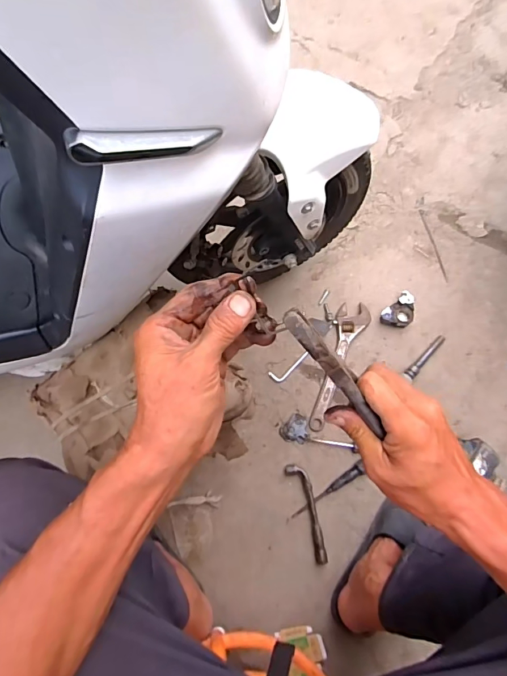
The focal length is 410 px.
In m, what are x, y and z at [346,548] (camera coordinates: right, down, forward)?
(0.169, 0.383, 0.770)

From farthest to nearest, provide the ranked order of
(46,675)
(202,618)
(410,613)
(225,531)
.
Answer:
(225,531), (202,618), (410,613), (46,675)

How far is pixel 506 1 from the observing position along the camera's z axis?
1.23m

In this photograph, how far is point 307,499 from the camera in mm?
790

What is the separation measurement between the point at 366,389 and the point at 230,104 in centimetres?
24.0

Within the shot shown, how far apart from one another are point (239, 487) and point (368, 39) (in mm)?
1241

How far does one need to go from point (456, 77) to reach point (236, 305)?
123.7 centimetres

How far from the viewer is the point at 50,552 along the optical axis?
11.14 inches

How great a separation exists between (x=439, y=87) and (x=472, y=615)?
122.7 cm

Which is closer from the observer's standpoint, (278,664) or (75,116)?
(75,116)

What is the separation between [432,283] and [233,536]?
0.69m

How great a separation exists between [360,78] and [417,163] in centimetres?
30.2

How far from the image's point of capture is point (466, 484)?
0.33 meters

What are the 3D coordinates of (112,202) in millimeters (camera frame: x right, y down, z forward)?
(-103, -99, 297)

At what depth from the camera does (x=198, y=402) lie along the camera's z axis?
0.27 metres

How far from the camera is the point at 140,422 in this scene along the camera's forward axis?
0.28m

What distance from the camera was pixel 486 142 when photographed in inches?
42.08

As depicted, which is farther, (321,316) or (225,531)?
(321,316)

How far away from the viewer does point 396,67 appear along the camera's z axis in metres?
1.14

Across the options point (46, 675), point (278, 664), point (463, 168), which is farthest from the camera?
point (463, 168)

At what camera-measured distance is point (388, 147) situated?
1.06 metres

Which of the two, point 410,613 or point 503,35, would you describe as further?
point 503,35

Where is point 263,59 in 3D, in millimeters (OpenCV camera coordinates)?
(8, -208, 303)
